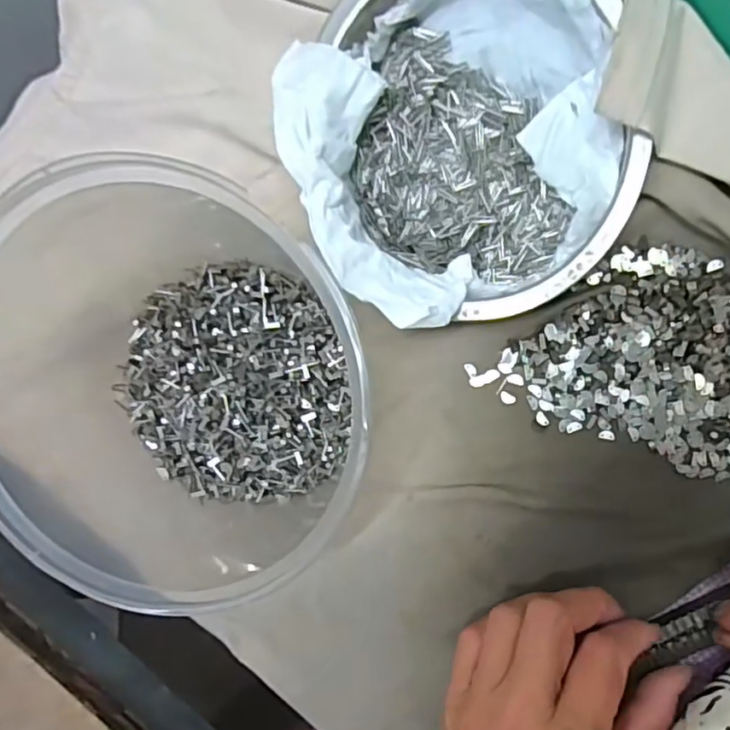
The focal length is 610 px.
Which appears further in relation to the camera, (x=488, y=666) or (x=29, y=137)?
(x=29, y=137)

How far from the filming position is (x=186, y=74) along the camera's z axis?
283 millimetres

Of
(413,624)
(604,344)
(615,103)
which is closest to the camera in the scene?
(615,103)

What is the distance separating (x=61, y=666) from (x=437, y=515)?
18.4cm

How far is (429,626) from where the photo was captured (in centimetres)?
25.7

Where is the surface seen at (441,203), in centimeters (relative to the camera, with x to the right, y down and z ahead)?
(3.4, -6.1, 25.7)

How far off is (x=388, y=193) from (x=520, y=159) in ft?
0.176

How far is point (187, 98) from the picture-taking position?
0.282 m

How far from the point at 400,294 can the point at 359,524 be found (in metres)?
0.102

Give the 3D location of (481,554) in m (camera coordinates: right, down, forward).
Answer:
(0.052, 0.084, 0.252)

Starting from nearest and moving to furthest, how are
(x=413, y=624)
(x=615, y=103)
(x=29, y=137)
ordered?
(x=615, y=103), (x=413, y=624), (x=29, y=137)

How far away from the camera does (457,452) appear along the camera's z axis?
0.831ft

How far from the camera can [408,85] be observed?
0.846ft

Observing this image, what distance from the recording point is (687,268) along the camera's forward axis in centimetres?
22.5

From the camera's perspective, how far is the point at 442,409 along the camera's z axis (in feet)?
0.838

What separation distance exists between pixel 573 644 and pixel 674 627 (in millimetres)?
58

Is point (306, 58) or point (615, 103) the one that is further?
point (306, 58)

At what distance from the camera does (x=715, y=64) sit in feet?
0.670

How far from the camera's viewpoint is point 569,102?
0.236m

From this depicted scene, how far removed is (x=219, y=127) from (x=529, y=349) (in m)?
0.150

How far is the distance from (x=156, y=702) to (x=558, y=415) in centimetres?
26.0

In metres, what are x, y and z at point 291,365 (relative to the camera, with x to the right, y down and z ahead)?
(-0.027, 0.003, 0.267)
